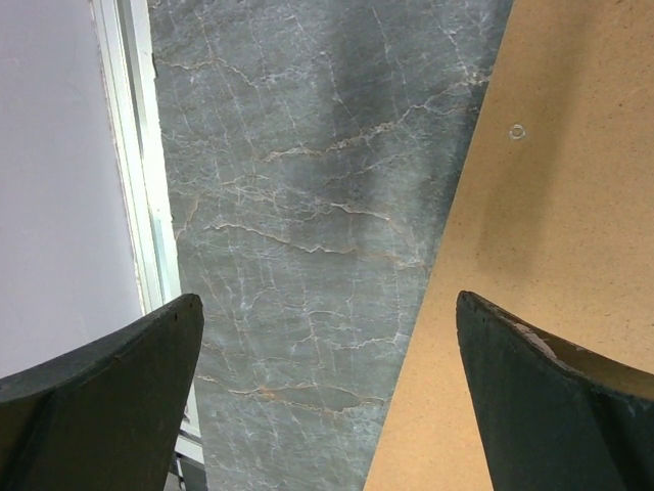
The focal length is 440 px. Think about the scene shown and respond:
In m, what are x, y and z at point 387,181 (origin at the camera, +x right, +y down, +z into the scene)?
(0.023, -0.024, 0.167)

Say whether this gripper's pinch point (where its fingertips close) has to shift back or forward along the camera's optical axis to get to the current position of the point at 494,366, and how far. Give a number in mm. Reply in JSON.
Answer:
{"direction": "back", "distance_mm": 38}

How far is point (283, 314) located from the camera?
0.712 feet

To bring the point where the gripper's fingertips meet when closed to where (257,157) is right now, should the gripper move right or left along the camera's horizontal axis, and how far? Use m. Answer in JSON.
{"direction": "left", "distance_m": 0.030}

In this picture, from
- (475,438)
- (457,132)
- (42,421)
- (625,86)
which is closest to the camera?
(42,421)

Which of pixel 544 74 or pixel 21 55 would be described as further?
pixel 21 55

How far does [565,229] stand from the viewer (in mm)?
146

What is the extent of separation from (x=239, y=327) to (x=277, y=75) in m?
0.13

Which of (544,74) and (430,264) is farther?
(430,264)

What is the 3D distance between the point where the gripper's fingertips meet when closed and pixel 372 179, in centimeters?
5.2

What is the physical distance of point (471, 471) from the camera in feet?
0.68

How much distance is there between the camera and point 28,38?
0.22 m

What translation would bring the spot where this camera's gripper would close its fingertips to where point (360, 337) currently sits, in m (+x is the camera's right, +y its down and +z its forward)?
(0.015, 0.023, 0.054)

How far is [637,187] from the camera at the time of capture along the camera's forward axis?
0.437 feet

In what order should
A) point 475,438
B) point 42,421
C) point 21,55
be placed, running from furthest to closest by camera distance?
point 21,55
point 475,438
point 42,421

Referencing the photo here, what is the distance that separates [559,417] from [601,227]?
8.5cm

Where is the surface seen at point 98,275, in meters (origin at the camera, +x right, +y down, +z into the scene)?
(-0.153, 0.020, 0.296)

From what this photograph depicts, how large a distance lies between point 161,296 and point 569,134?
0.25 m

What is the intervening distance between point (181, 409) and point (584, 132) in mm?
145

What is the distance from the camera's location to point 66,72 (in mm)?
247

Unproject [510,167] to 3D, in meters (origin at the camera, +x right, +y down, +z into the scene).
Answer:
(0.060, -0.026, 0.144)

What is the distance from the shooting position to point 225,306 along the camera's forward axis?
23.2 centimetres

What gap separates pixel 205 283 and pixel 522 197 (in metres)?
0.16

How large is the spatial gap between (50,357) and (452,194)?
0.863 feet

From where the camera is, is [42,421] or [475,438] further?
[475,438]

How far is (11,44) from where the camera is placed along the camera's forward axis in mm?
217

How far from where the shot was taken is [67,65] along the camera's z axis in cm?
24.6
